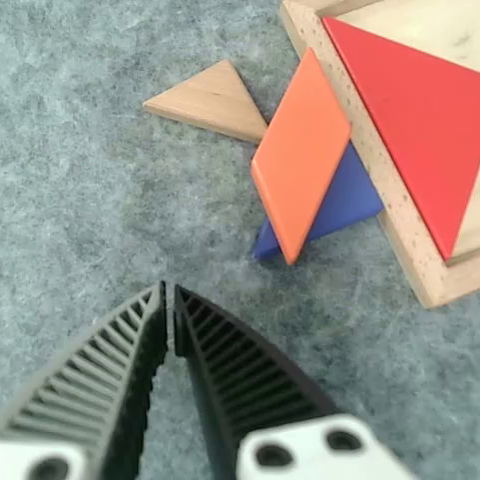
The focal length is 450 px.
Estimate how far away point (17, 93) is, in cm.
14.8
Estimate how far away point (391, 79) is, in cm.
14.6
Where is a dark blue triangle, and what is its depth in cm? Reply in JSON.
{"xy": [351, 201], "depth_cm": 13.4}
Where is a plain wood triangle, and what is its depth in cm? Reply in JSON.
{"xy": [212, 101], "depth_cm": 14.3}
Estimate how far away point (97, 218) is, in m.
0.141
